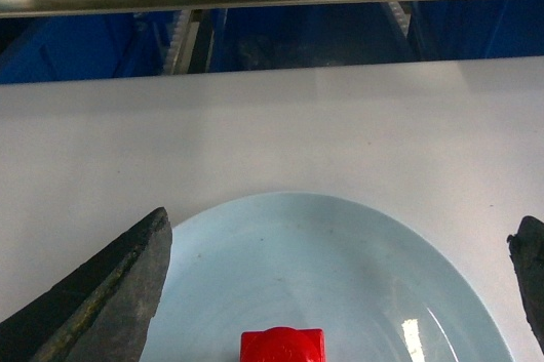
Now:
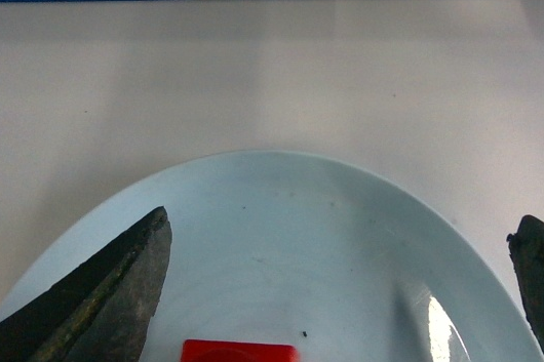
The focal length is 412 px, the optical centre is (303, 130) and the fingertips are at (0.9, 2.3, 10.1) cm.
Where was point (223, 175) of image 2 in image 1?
[243, 215]
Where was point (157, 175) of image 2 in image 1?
[194, 218]
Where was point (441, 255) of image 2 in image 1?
[420, 263]
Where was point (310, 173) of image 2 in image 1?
[312, 208]
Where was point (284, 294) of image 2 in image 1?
[301, 303]
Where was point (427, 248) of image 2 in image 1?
[408, 259]
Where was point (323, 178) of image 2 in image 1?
[323, 211]
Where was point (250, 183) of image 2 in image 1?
[265, 219]
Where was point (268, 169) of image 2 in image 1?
[279, 207]
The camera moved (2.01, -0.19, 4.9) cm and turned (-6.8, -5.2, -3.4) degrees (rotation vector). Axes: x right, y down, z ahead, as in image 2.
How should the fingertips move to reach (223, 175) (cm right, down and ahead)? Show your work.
Match in image 1: (243, 215)
Lens distortion: small
With the camera's turn undone = (243, 215) rotated by (6.8, 5.2, 3.4) degrees = (278, 162)
Parallax in x = 278 - 223 = 55 px
Pixels from centre = 278 - 303 = -25 px
Depth = (focal length × move right - pixels from centre × move ahead) / parallax = (412 × 2.01 - (-25) × 4.9) / 55 = (828.12 - (-122.5)) / 55 = 950.62 / 55 = 17.3 cm
Right of the camera = (x - centre x) × depth / focal length = (223 - 303) × 17.3 / 412 = -3.4 cm
Down from the camera = (y - centre y) × depth / focal length = (175 - 130) × 17.3 / 412 = 1.9 cm
From the fingertips = (right, down, depth) - fingertips = (-3.4, 1.9, 17.3) - (0.9, 2.3, 10.1) = (-4.3, -0.4, 7.2) cm
Would the fingertips close on that exact spot? no
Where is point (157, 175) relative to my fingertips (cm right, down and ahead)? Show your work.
Match in image 1: (194, 218)
Lens distortion: small
With the camera's turn undone = (194, 218) rotated by (6.8, 5.2, 3.4) degrees = (231, 161)
Parallax in x = 231 - 157 = 74 px
Pixels from centre = 231 - 303 = -72 px
Depth = (focal length × move right - pixels from centre × move ahead) / parallax = (412 × 2.01 - (-72) × 4.9) / 74 = (828.12 - (-352.8)) / 74 = 1180.92 / 74 = 16.0 cm
Right of the camera = (x - centre x) × depth / focal length = (157 - 303) × 16.0 / 412 = -5.7 cm
Down from the camera = (y - centre y) × depth / focal length = (175 - 130) × 16.0 / 412 = 1.7 cm
From the fingertips = (right, down, depth) - fingertips = (-5.7, 1.7, 16.0) - (0.9, 2.3, 10.1) = (-6.6, -0.6, 5.9) cm
Would the fingertips close on that exact spot? no
